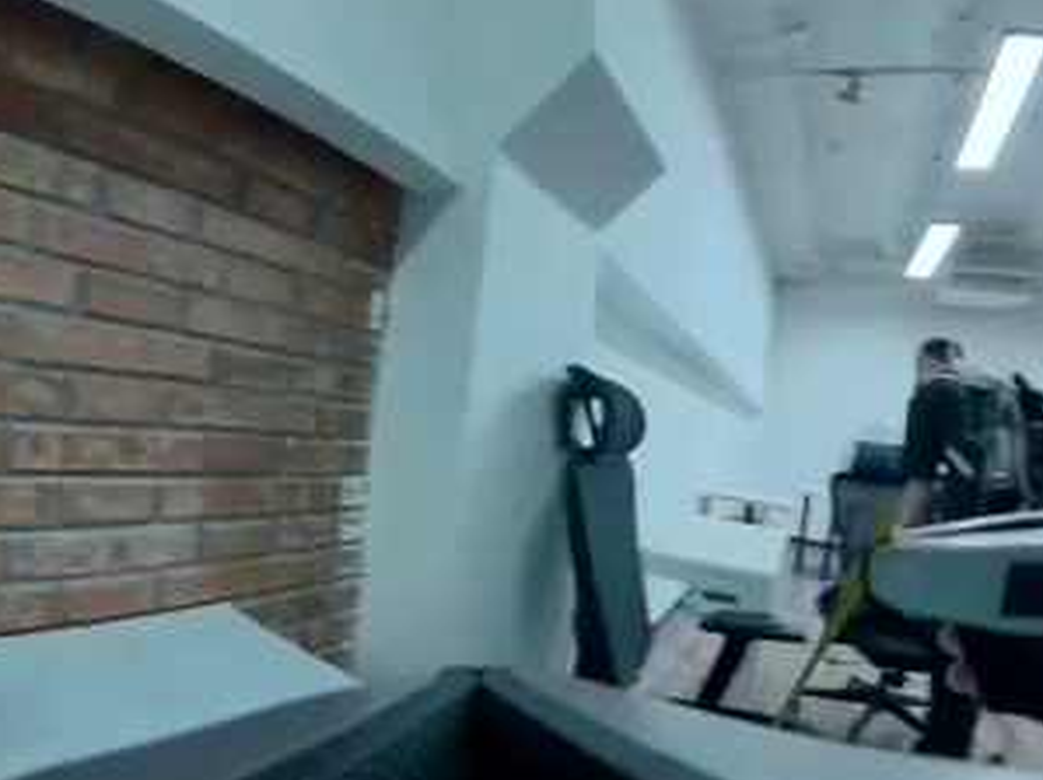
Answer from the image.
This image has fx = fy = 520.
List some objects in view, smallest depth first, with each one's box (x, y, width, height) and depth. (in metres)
black office chair: [556, 364, 249, 360], 0.899 m
white desk: [640, 518, 148, 94], 1.216 m
black office chair: [805, 441, 137, 301], 1.402 m

